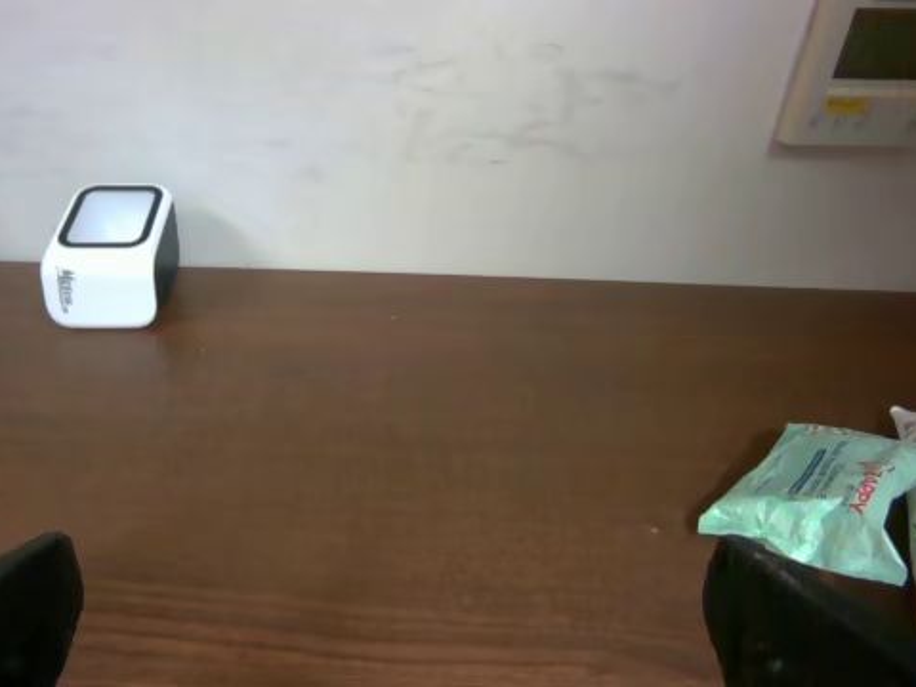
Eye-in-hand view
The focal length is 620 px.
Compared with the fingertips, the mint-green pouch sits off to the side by 206 mm to the right.
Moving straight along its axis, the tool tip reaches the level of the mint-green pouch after 170 mm.
